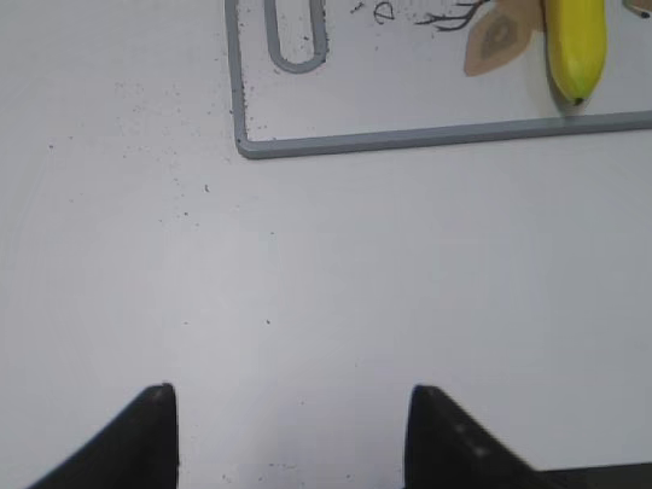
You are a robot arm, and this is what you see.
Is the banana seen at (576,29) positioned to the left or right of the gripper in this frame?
right
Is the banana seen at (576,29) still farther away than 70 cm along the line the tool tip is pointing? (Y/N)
N
